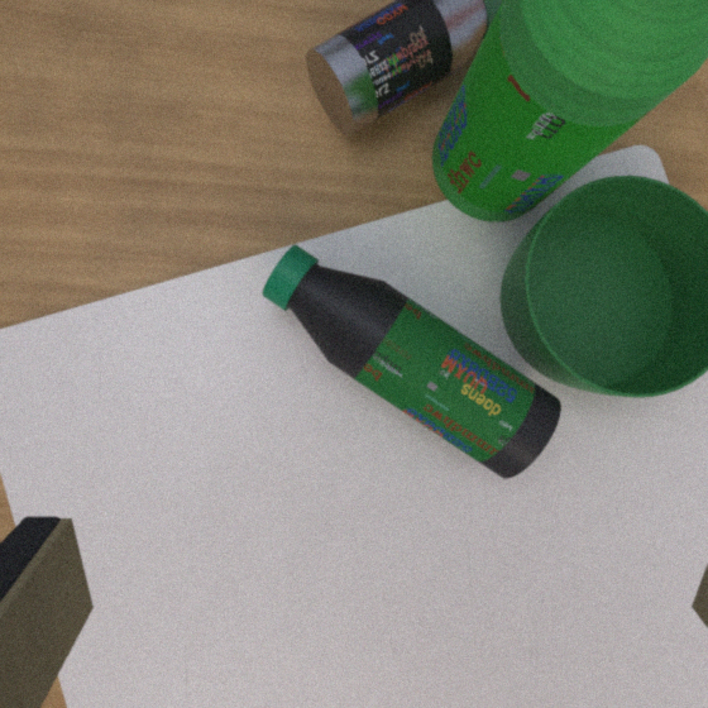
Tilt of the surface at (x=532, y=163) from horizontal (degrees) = 90
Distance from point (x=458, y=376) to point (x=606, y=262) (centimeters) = 12.3
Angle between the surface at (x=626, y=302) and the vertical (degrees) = 90
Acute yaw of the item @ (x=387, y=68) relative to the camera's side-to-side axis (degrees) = 34
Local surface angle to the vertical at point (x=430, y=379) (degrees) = 73
